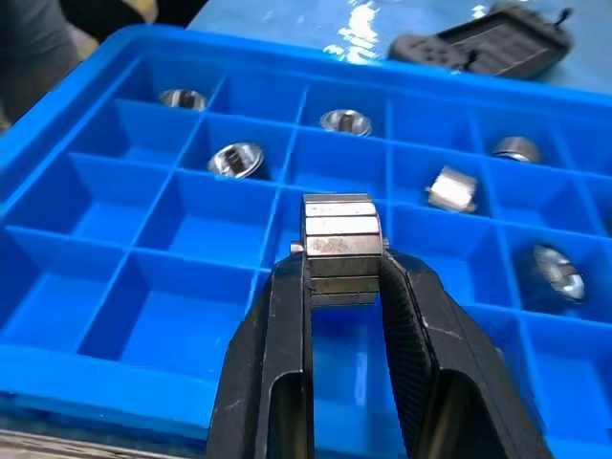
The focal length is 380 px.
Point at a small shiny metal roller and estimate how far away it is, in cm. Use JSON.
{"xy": [351, 121], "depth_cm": 21.5}
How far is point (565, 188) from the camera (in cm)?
19.5
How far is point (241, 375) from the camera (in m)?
0.062
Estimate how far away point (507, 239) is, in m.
0.172
